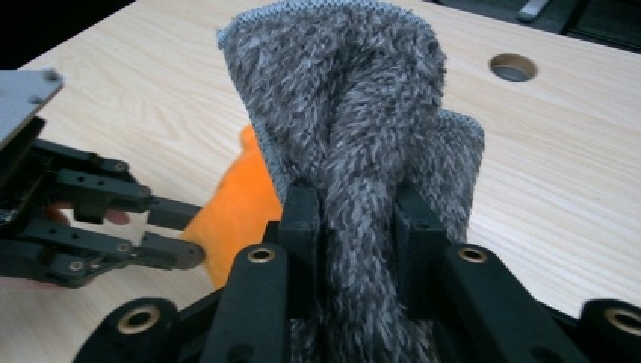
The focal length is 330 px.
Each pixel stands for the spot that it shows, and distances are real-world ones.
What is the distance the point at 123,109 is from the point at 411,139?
392 mm

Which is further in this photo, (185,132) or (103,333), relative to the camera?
(185,132)

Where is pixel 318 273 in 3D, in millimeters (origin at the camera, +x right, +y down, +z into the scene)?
(0, 23, 82)

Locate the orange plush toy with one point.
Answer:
(238,207)

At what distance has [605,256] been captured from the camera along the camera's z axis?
0.793 feet

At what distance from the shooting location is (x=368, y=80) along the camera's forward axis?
9.6 cm

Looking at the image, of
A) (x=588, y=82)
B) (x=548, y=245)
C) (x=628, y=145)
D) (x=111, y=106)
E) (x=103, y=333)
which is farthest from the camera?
(x=111, y=106)

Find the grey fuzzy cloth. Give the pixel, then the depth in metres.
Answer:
(356, 129), 0.092 metres

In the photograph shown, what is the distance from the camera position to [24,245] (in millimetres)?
162

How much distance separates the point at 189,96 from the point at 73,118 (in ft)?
0.45

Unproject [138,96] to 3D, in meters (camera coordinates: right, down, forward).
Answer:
(-0.218, -0.102, 0.392)

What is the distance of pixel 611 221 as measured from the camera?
25.6cm

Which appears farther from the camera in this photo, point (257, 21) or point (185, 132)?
point (185, 132)

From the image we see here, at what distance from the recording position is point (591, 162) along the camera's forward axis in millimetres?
287

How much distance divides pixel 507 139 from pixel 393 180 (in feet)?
0.90

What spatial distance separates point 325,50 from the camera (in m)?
0.10

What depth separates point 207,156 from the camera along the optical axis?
32.9 cm

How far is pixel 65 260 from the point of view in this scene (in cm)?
17.1
